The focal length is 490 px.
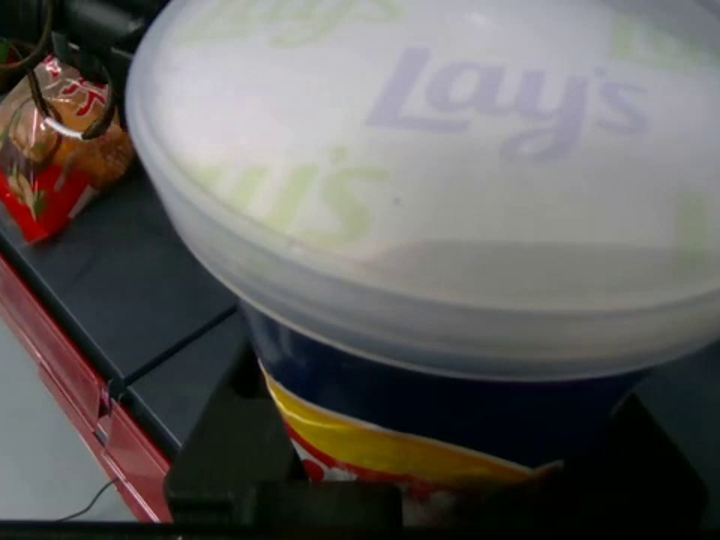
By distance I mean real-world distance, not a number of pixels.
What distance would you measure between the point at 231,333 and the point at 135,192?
0.191 metres

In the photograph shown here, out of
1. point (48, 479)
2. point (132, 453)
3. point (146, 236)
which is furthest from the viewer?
point (48, 479)

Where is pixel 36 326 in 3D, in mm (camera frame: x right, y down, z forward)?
(-229, 40, 353)

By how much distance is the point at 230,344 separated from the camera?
12.95 inches

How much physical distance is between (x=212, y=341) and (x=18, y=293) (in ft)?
0.534

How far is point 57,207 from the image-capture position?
0.405 m

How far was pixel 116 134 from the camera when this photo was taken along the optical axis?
41.9 cm

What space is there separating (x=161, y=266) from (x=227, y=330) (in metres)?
0.089

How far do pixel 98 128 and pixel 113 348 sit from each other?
17.8 centimetres

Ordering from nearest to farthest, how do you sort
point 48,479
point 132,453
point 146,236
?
point 132,453 → point 146,236 → point 48,479

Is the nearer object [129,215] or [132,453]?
[132,453]

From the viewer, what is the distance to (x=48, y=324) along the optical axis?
345mm

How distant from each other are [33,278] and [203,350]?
0.523 feet

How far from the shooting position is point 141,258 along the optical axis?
15.25 inches

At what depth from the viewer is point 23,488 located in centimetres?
113.9

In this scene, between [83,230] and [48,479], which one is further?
[48,479]

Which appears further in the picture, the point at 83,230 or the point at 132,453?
the point at 83,230

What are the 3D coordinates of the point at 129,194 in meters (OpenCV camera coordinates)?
(-0.203, -0.067, 0.440)

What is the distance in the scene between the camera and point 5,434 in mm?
1221

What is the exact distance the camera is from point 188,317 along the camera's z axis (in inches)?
13.65

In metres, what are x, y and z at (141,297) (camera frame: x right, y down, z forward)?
(-0.157, 0.020, 0.359)

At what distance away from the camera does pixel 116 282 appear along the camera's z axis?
0.370 m

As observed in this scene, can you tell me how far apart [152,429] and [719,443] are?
0.333 metres
